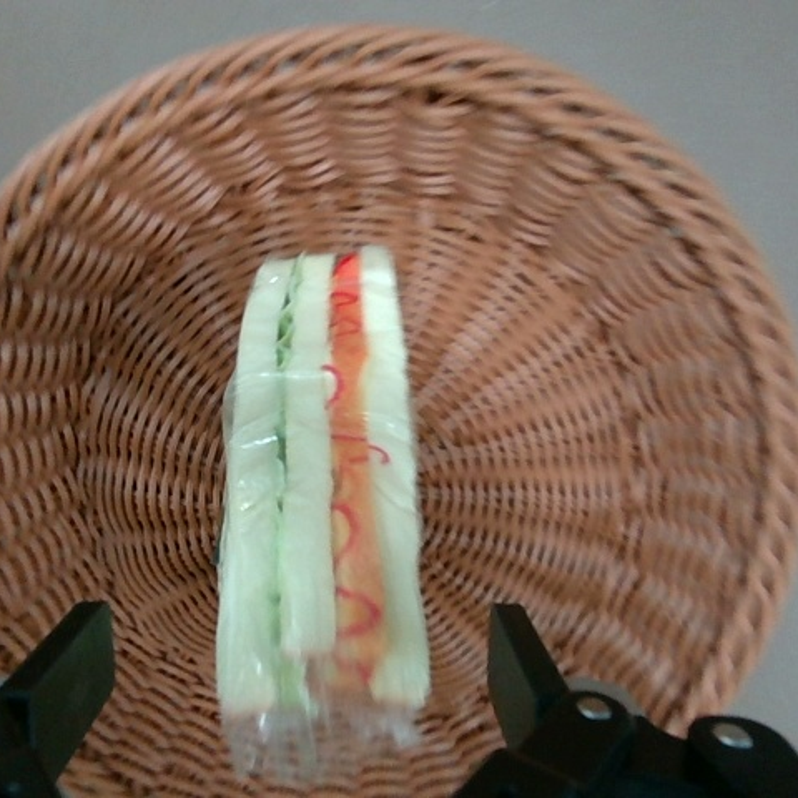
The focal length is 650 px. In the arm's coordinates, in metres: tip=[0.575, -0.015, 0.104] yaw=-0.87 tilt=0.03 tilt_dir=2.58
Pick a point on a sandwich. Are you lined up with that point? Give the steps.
Sandwich: pixel (318, 517)
Spot straight below the gripper: (305, 614)
Gap right in the image ~ 0.004 m
Gap up in the image ~ 0.027 m
Image right, in the arm's axes = (cos(yaw), sin(yaw)) = (cos(-0.87), sin(-0.87)) = (0.645, -0.764)
Image up, in the arm's axes = (-sin(yaw), cos(yaw)) = (0.764, 0.645)
Move = gap right * image right + gap up * image up = 0.004 * (0.645, -0.764) + 0.027 * (0.764, 0.645) = (0.023, 0.014) m
Target = tip + move = (0.575, -0.015) + (0.023, 0.014) = (0.598, -0.001) m
Distance to move = sqrt(0.023**2 + 0.014**2) = 0.027 m
Lined up (within 0.02 m)? 0.027 >= 0.02, so no
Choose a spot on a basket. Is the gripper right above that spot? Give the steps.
Basket: pixel (599, 418)
Spot straight below the gripper: (305, 614)
Gap right in the image ~ 0.104 m
Gap up in the image ~ 0.032 m
Image right, in the arm's axes = (cos(yaw), sin(yaw)) = (cos(-0.87), sin(-0.87)) = (0.645, -0.764)
Image up, in the arm's axes = (-sin(yaw), cos(yaw)) = (0.764, 0.645)
Move = gap right * image right + gap up * image up = 0.104 * (0.645, -0.764) + 0.032 * (0.764, 0.645) = (0.092, -0.059) m
Target = tip + move = (0.575, -0.015) + (0.092, -0.059) = (0.667, -0.074) m
Distance to move = sqrt(0.092**2 + (-0.059)**2) = 0.109 m
Lined up (within 0.02 m)? 0.109 >= 0.02, so no
